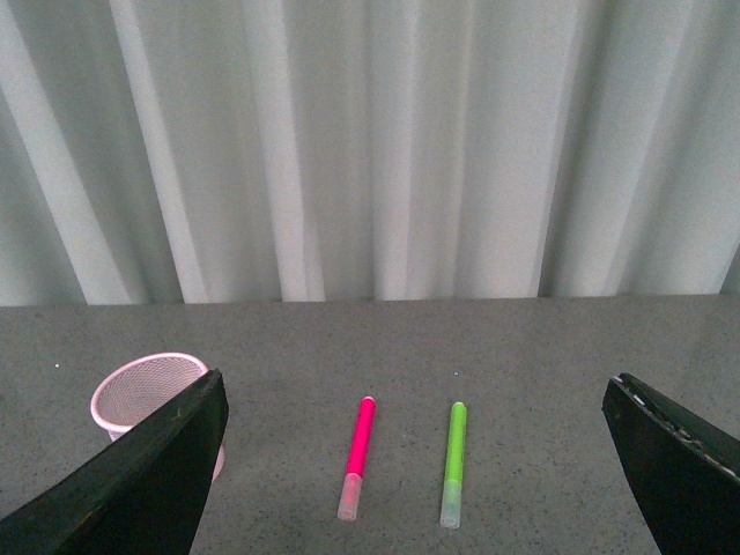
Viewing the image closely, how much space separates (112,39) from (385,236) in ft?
1.331

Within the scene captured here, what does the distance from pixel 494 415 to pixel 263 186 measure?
42.2 centimetres

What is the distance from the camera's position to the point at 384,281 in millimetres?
680

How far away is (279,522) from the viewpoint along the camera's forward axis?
0.379m

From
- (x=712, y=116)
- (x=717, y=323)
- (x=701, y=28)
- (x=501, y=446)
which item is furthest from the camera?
(x=717, y=323)

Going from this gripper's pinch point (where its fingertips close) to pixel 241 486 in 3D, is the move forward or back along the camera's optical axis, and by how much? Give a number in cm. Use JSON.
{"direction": "forward", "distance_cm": 30.9}

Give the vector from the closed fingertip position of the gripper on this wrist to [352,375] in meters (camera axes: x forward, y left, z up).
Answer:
(0.436, 0.029, -0.085)

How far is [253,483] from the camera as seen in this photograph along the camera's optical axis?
0.411 metres

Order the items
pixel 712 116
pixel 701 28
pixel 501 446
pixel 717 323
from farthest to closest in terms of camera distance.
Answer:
pixel 717 323 > pixel 712 116 > pixel 701 28 > pixel 501 446

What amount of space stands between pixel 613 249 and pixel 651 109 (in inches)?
7.33

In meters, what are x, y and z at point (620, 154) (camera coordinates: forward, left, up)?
(0.572, -0.313, 0.162)

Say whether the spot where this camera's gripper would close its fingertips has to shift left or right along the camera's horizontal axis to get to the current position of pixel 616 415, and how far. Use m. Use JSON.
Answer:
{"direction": "right", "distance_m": 0.043}

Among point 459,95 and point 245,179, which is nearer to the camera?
point 459,95

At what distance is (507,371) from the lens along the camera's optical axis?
21.16 inches

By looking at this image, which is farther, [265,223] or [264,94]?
[265,223]

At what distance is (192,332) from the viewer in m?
0.615

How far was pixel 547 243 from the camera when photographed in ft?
2.174

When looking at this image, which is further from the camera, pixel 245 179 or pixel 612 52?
pixel 245 179

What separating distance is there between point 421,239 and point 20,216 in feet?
1.842

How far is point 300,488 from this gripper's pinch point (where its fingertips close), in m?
0.353

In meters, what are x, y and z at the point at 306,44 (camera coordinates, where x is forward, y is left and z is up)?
(0.513, 0.071, 0.268)

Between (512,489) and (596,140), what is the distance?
0.436 meters

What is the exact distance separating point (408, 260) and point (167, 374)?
352mm

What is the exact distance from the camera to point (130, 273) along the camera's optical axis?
67.0 centimetres

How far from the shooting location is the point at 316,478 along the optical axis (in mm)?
416

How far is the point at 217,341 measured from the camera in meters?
0.596

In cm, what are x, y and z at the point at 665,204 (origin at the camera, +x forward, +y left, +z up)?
(64.4, -41.7, 11.2)
